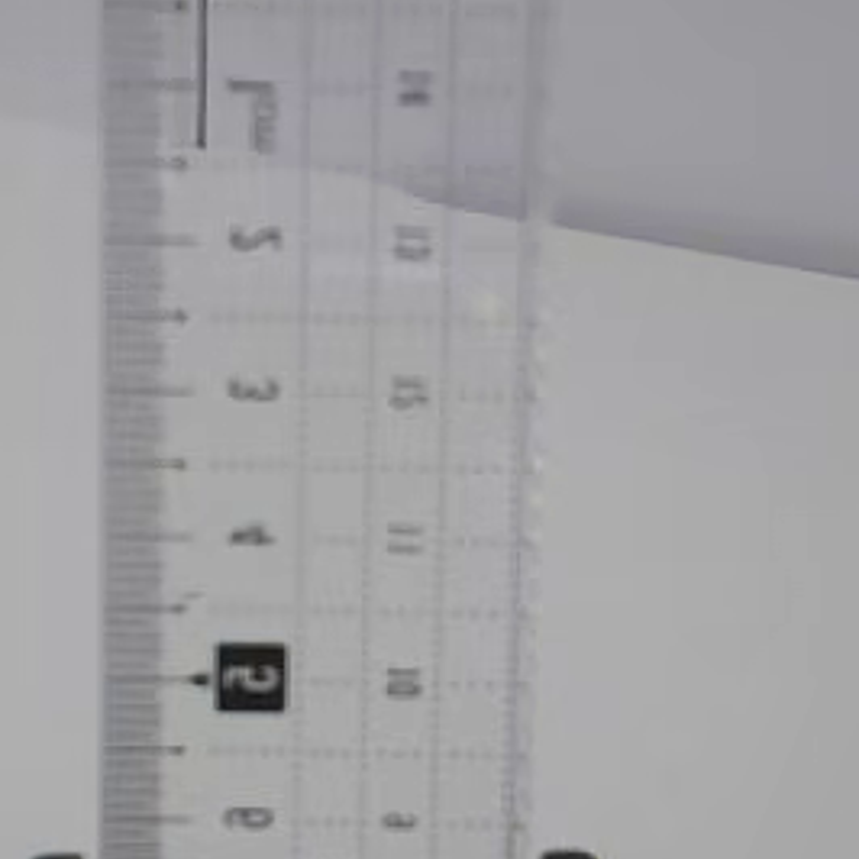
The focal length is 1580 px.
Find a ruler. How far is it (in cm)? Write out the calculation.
Location: (321, 17)
Edges: (107, 628), (527, 630)
Span in the image = √((527 - 107)² + (630 - 628)²) = 420 px
True span ≈ 3.0 cm
Depth = focal length × true span / span in the image = 1580 × 3.0 / 420 = 11.3 cm
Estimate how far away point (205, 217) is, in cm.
11.0
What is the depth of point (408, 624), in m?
0.11
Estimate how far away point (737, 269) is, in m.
0.75
